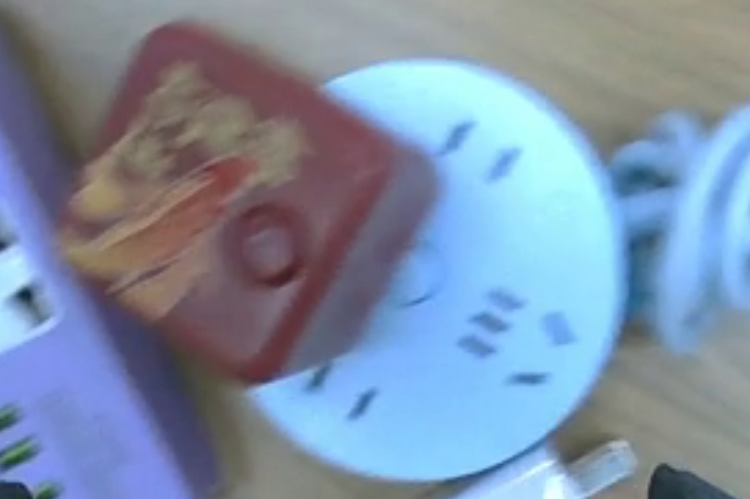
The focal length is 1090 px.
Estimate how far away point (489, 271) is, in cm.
25.5
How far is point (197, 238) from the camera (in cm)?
20.6
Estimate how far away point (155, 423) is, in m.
0.270
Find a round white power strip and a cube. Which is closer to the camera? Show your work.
Round white power strip: at (489, 340), depth: about 25.6 cm
Cube: at (244, 208), depth: about 20.4 cm
Compare the depths: 20.4 < 25.6
Closer: cube
